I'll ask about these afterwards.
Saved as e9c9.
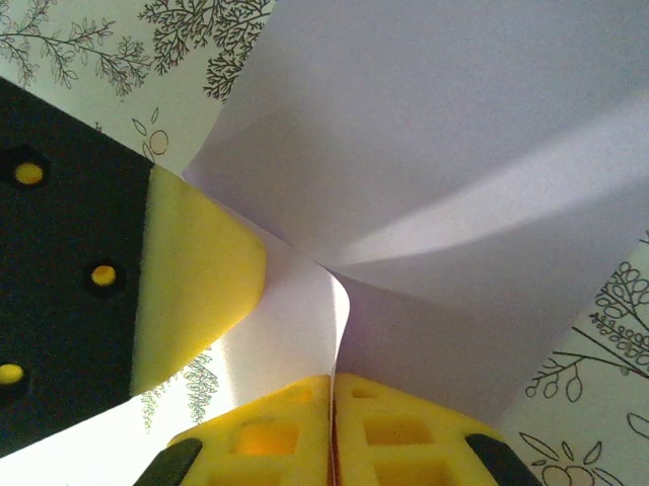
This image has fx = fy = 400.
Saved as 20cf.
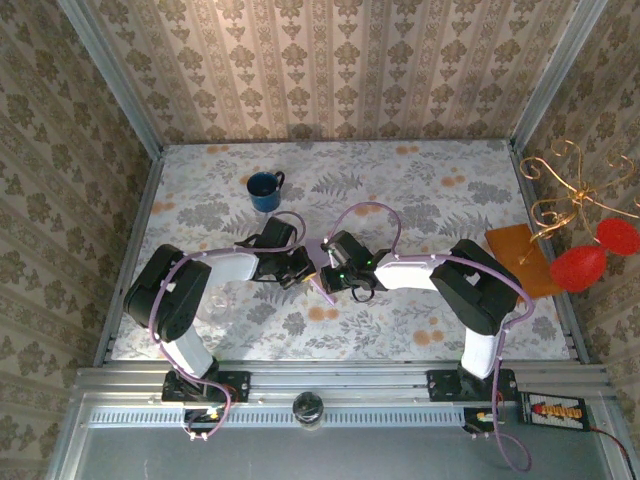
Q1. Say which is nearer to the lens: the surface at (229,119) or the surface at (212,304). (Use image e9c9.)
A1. surface at (212,304)

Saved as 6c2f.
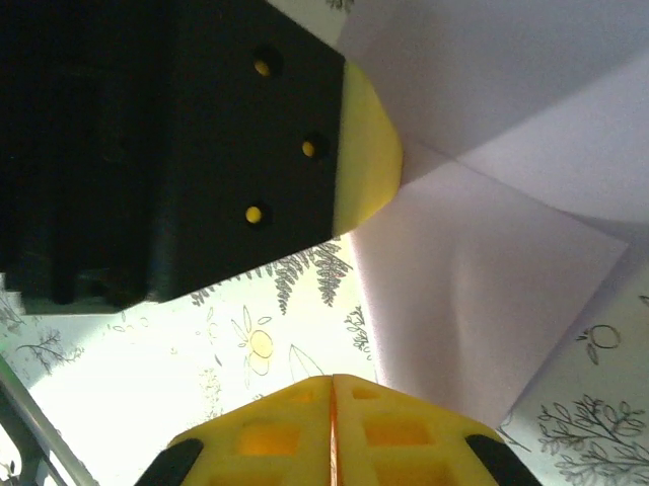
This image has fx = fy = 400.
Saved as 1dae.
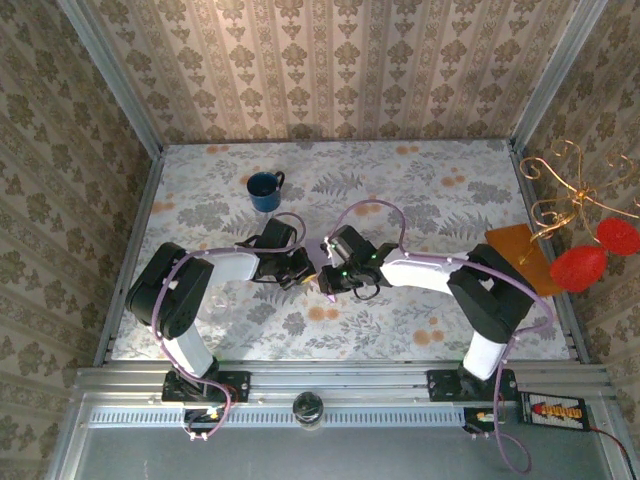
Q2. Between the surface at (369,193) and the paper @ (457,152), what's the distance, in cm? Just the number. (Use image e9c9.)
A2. 2.1

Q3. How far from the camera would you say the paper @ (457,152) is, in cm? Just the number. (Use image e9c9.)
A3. 8.6

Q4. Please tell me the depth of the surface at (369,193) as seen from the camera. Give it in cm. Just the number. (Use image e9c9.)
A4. 9.3

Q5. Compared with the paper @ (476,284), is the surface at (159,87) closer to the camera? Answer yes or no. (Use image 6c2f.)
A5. yes

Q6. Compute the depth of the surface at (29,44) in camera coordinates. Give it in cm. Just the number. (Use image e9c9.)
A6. 14.1

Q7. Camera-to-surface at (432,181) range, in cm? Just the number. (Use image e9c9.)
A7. 8.7

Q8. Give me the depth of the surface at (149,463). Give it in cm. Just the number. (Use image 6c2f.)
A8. 19.1

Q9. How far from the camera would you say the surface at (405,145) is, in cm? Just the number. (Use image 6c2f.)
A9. 11.1

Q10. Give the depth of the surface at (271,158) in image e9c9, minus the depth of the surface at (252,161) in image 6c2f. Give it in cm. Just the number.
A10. 3.2

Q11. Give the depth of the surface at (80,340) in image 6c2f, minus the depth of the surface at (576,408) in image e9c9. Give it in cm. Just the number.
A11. 13.7

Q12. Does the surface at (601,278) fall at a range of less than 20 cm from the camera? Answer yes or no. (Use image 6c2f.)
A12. yes

